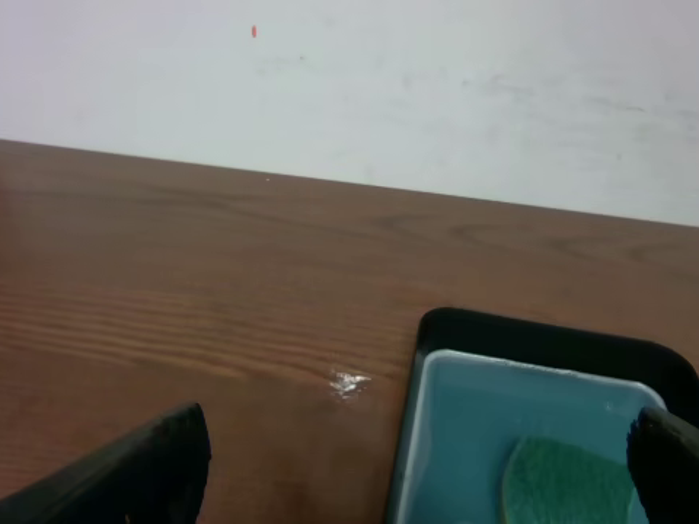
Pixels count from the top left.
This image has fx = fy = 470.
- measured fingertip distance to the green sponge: 0.184 m.
